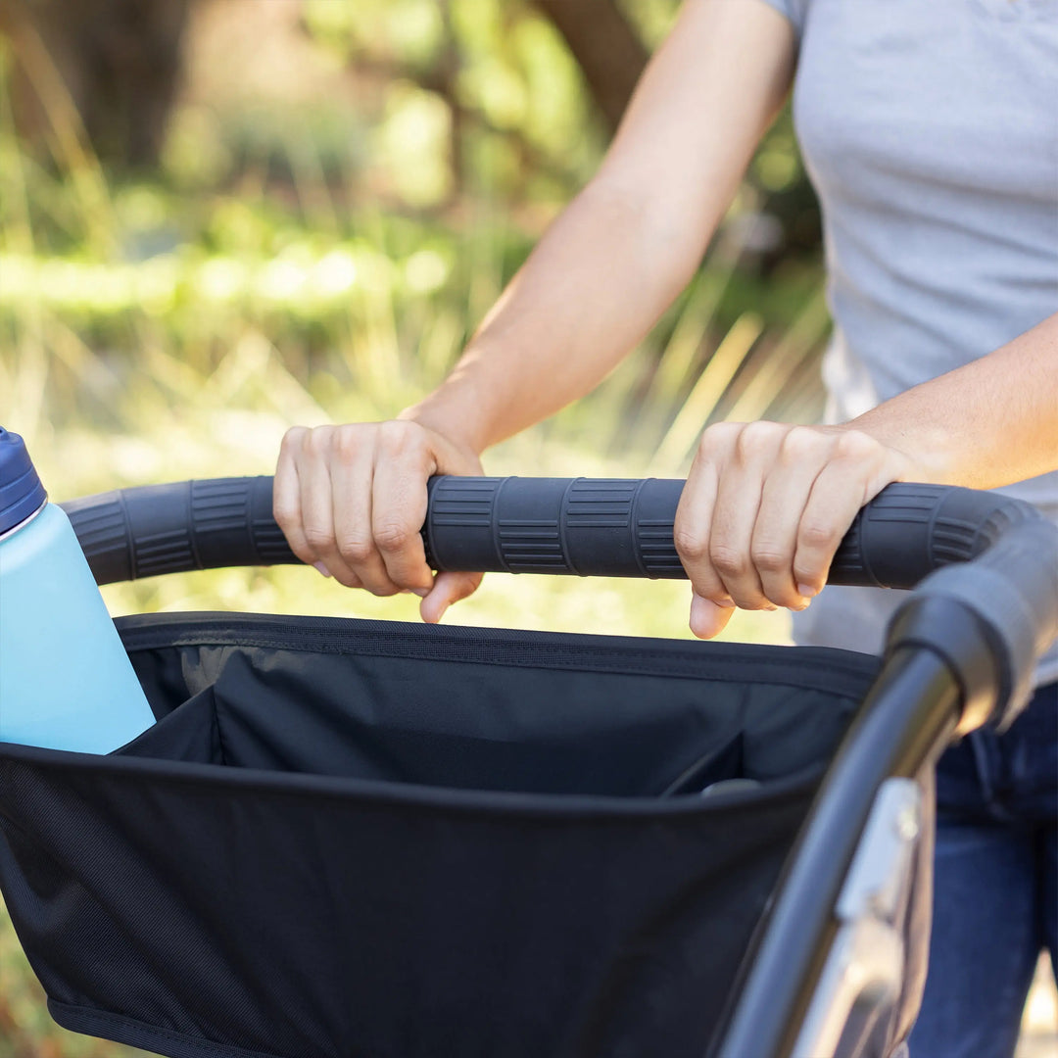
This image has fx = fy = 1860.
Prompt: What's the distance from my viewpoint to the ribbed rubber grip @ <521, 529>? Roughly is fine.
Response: Roughly 856 mm.

